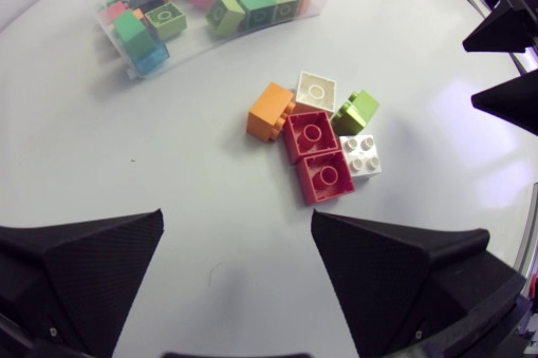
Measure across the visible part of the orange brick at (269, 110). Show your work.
Actual span ~ 4.2 cm
Edges: (256, 138), (281, 87)
Apparent span = sqrt((281 - 256)**2 + (138 - 87)**2) = 57 px
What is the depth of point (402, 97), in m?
0.205
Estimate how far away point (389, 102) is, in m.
0.202
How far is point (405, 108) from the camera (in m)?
0.201
